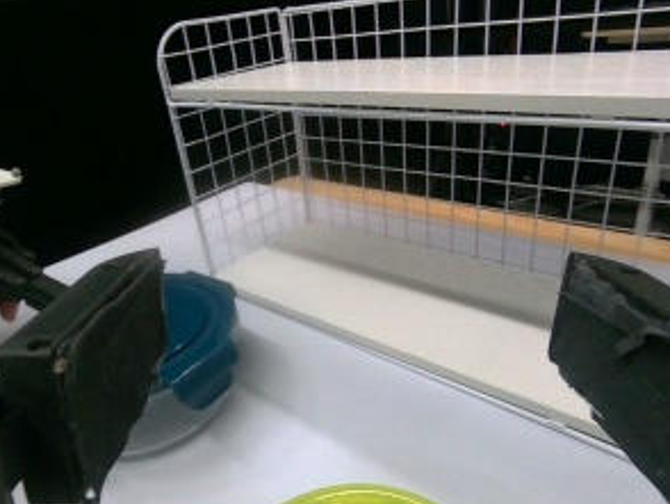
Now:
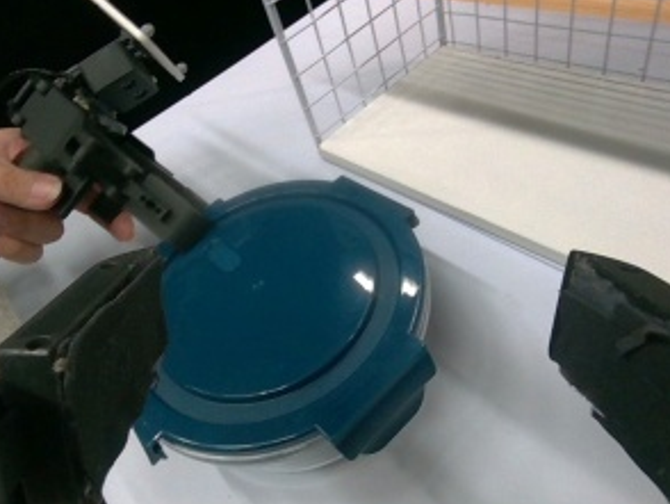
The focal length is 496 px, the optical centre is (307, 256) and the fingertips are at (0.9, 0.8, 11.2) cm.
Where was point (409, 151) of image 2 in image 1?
[278, 282]
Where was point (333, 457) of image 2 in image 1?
[174, 436]
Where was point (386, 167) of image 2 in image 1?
[260, 290]
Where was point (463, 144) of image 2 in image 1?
[316, 279]
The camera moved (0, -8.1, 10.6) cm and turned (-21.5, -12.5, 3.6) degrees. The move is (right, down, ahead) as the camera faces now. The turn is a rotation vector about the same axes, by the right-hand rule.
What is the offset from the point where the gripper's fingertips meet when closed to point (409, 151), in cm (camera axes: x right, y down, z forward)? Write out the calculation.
In image 1: (278, 282)
Lens distortion: small
Corrected for the turn = (278, 282) rotated by (21.5, 12.5, -3.6) degrees = (385, 87)
Disparity in y = 87 - 151 = -64 px
Pixels from centre = 87 - 256 = -169 px
Depth = (focal length × move down - pixels from centre × move ahead) / disparity = (496 × (-8.1) - (-169) × 10.6) / (-64) = (-4017.6 - (-1791.4)) / (-64) = -2226.2 / (-64) = 34.8 cm
Right of the camera = (x - centre x) × depth / focal length = (409 - 307) × 34.8 / 496 = 7.2 cm
Down from the camera = (y - centre y) × depth / focal length = (151 - 256) × 34.8 / 496 = -7.4 cm
Offset = (right, down, depth) - fingertips = (7.2, -7.4, 34.8) - (0.9, 0.8, 11.2) = (6.3, -8.2, 23.6) cm
Would closing now pinch that exact spot? no
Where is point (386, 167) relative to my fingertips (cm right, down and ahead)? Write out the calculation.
In image 1: (260, 290)
Lens distortion: small
Corrected for the turn = (260, 290) rotated by (21.5, 12.5, -3.6) degrees = (366, 98)
Disparity in y = 98 - 167 = -69 px
Pixels from centre = 98 - 256 = -158 px
Depth = (focal length × move down - pixels from centre × move ahead) / disparity = (496 × (-8.1) - (-158) × 10.6) / (-69) = (-4017.6 - (-1674.8)) / (-69) = -2342.8 / (-69) = 34.0 cm
Right of the camera = (x - centre x) × depth / focal length = (386 - 307) × 34.0 / 496 = 5.4 cm
Down from the camera = (y - centre y) × depth / focal length = (167 - 256) × 34.0 / 496 = -6.1 cm
Offset = (right, down, depth) - fingertips = (5.4, -6.1, 34.0) - (0.9, 0.8, 11.2) = (4.5, -6.9, 22.8) cm
Would closing now pinch that exact spot? no
